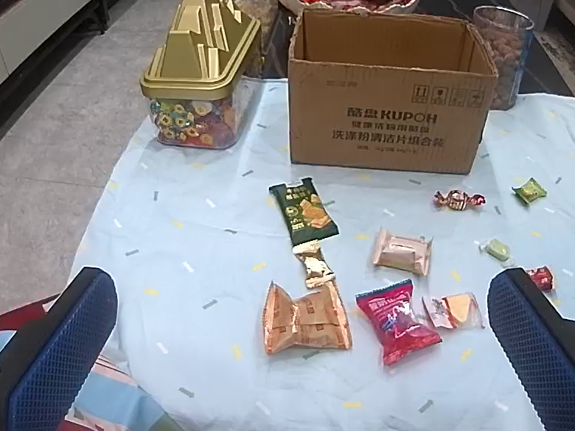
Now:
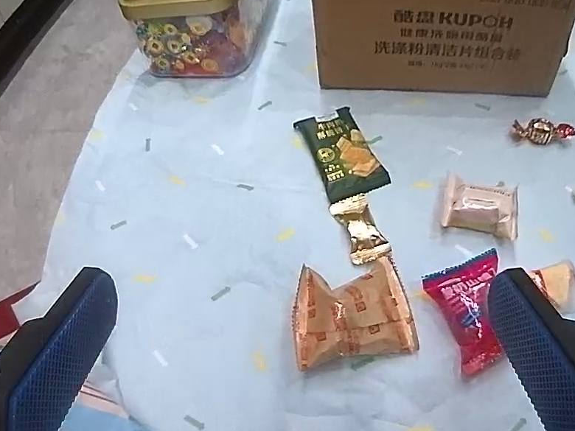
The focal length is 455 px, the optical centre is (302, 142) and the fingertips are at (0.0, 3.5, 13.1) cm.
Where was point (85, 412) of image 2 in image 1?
[103, 381]
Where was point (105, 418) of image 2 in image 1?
[119, 385]
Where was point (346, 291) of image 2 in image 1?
[301, 301]
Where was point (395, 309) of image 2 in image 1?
[336, 317]
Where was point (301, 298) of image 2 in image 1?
[269, 303]
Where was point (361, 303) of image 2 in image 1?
[311, 308]
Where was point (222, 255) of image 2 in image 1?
[211, 278]
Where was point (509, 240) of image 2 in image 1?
[423, 276]
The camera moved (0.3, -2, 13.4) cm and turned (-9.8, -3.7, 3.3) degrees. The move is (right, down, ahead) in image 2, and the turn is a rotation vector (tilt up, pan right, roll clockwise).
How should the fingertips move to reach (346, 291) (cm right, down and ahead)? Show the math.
Same point in image 1: (301, 301)
Lens distortion: small
Without the rotation = (301, 301) rotated by (9.8, 3.7, -3.3) degrees = (336, 217)
Shift in y = 217 - 291 = -74 px
Pixels from centre = 217 - 142 = 75 px
Depth = (focal length * move down - pixels from centre * move ahead) / shift = (455 * (-2) - 75 * 13.4) / (-74) = (-910 - 1005) / (-74) = -1915 / (-74) = 25.9 cm
Right of the camera ~ 2.6 cm
Down from the camera ~ 8.8 cm
Offset = (right, down, depth) - fingertips = (2.6, 8.8, 25.9) - (0.0, 3.5, 13.1) = (2.6, 5.3, 12.8) cm
Between the fingers? no
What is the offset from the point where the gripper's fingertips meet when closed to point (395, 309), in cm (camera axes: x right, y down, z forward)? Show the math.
Same point in image 1: (336, 317)
Lens distortion: large, but it has little effect on this depth
Without the rotation = (336, 317) rotated by (9.8, 3.7, -3.3) degrees = (371, 230)
Shift in y = 230 - 309 = -79 px
Pixels from centre = 230 - 142 = 88 px
Depth = (focal length * move down - pixels from centre * move ahead) / shift = (455 * (-2) - 88 * 13.4) / (-79) = (-910 - 1179.2) / (-79) = -2089.2 / (-79) = 26.4 cm
Right of the camera ~ 5.8 cm
Down from the camera ~ 10.4 cm
Offset = (right, down, depth) - fingertips = (5.8, 10.4, 26.4) - (0.0, 3.5, 13.1) = (5.8, 6.9, 13.3) cm
Between the fingers? no
